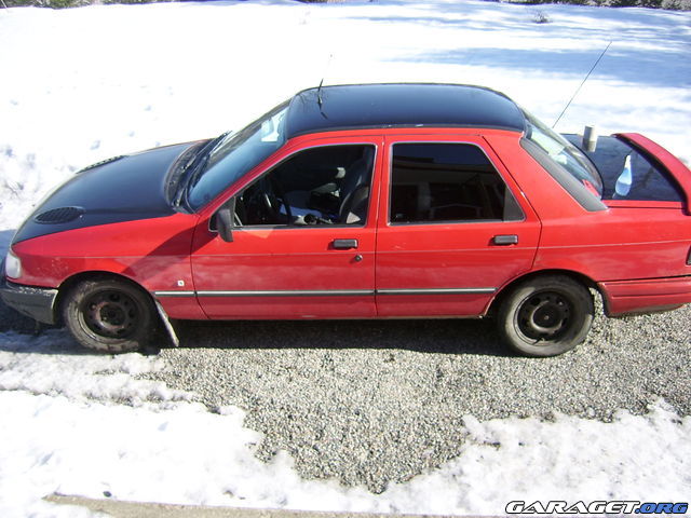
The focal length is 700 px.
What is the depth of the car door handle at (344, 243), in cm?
387.9
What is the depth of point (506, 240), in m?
3.801
